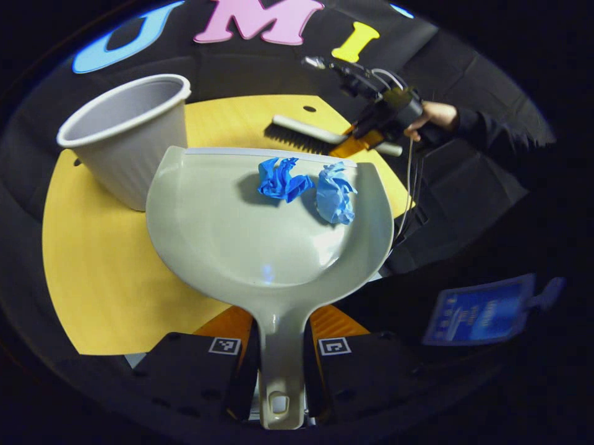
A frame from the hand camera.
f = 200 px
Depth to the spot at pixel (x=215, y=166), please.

The photo places the spot at pixel (x=215, y=166) at a depth of 6.2 in.

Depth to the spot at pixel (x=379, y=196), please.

The photo places the spot at pixel (x=379, y=196) at a depth of 6.4 in.

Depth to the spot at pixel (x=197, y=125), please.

The photo places the spot at pixel (x=197, y=125) at a depth of 12.2 in.

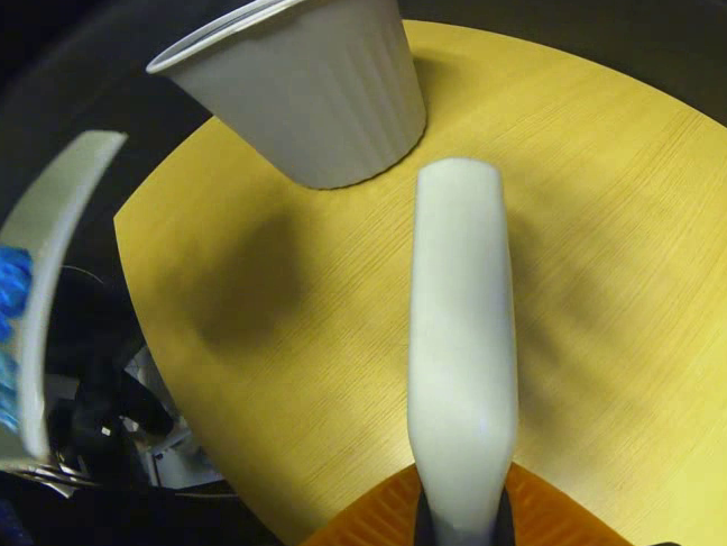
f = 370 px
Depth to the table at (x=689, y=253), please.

The photo places the table at (x=689, y=253) at a depth of 7.0 in.

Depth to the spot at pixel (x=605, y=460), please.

The photo places the spot at pixel (x=605, y=460) at a depth of 6.2 in.

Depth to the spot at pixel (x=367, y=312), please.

The photo places the spot at pixel (x=367, y=312) at a depth of 9.8 in.

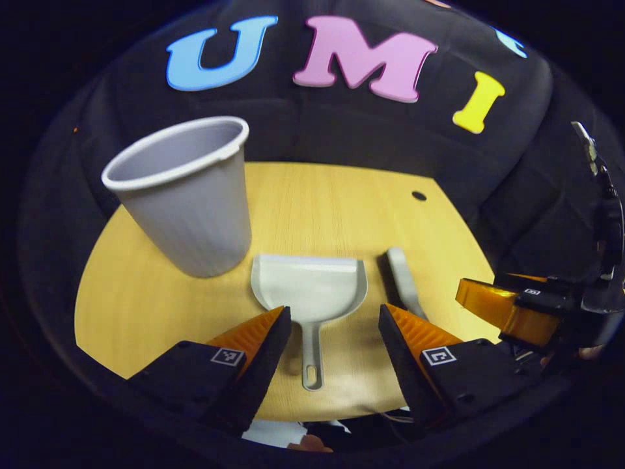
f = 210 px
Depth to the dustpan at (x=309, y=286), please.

The photo places the dustpan at (x=309, y=286) at a depth of 9.0 in.

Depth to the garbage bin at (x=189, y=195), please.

The photo places the garbage bin at (x=189, y=195) at a depth of 5.1 in.

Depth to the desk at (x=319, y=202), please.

The photo places the desk at (x=319, y=202) at a depth of 13.0 in.

